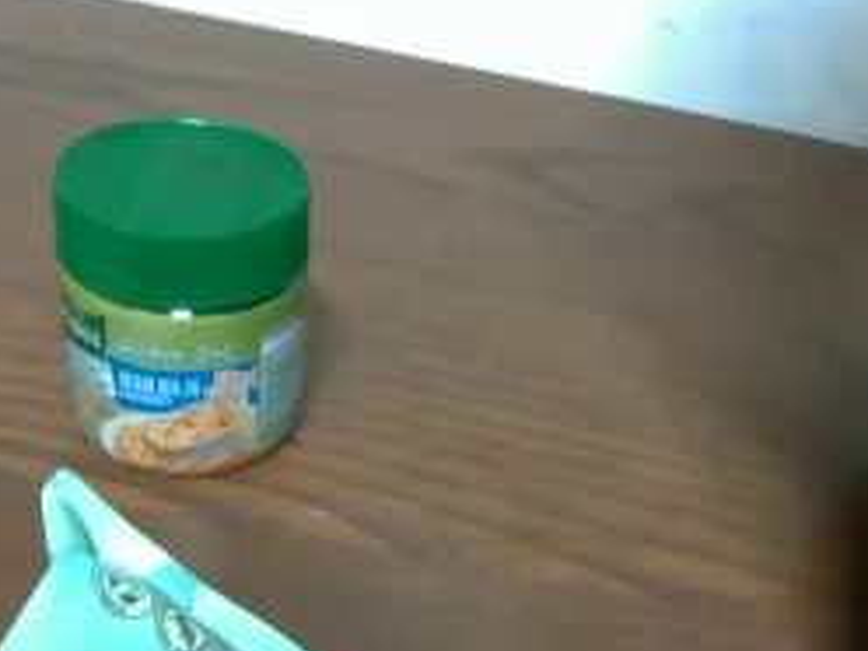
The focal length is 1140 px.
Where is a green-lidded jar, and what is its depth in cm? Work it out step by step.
Location: (180, 190)
Edge pixels: (183, 120), (183, 470)
Size in pixels = 470 - 120 = 350 px
True size ≈ 9.9 cm
Distance = focal length · true size / size in pixels = 1140 · 9.9 / 350 = 32.2 cm
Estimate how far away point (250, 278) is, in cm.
29.9
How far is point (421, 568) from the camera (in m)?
0.324
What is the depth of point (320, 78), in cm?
56.2
